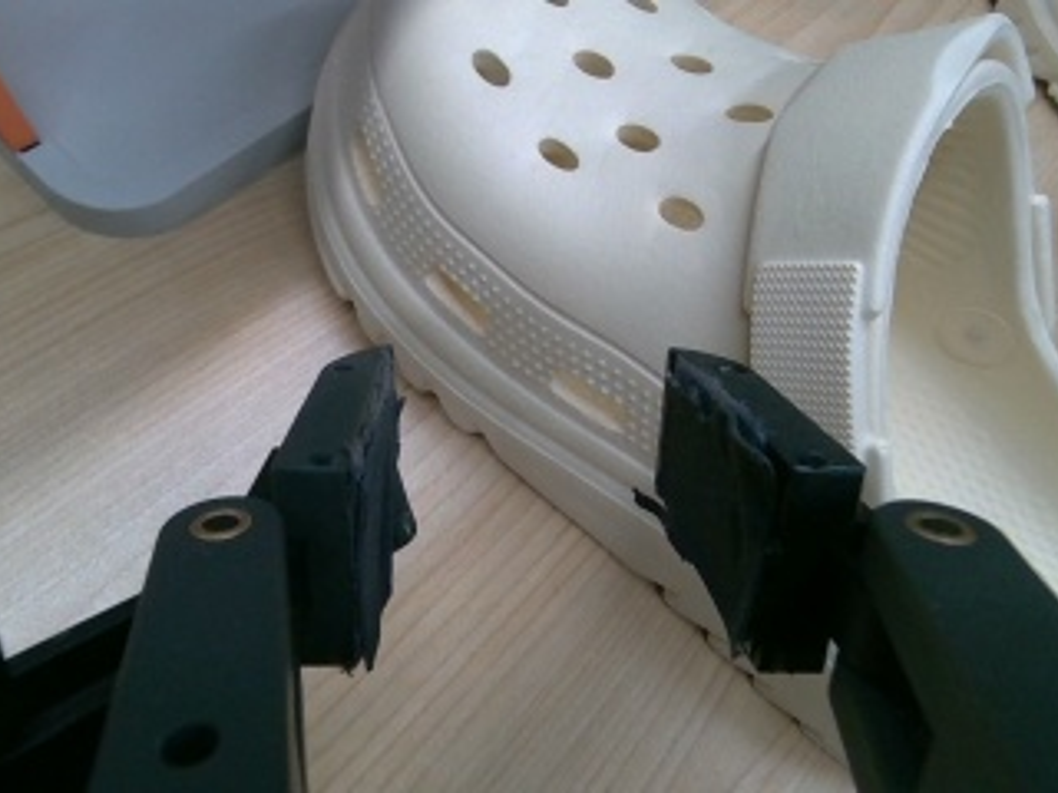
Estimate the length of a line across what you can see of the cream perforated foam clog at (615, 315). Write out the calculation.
True span ≈ 16.0 cm
Opposite edges: (357, 308), (1051, 329)
Apparent span = √((1051 - 357)² + (329 - 308)²) = 694 px
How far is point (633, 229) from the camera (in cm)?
13.6
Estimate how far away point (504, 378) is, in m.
0.16
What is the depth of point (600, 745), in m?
0.16
